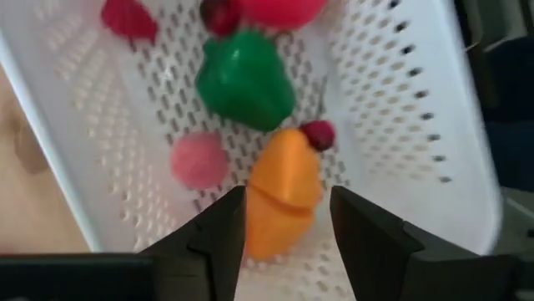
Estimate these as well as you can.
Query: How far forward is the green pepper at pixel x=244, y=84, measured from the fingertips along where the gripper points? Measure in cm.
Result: 3.7 cm
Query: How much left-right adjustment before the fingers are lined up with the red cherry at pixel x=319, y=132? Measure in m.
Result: 0.021 m to the right
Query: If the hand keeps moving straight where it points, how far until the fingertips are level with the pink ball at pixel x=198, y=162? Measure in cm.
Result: 4.0 cm
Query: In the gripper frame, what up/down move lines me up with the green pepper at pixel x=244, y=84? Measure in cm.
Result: 4.2 cm up
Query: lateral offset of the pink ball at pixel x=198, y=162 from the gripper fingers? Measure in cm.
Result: 4.8 cm to the left
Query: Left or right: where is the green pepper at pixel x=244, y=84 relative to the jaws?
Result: Left
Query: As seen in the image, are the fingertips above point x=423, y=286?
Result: Yes
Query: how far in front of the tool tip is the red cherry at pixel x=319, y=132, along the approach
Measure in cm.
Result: 6.4 cm
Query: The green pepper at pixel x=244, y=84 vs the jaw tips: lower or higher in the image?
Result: Higher
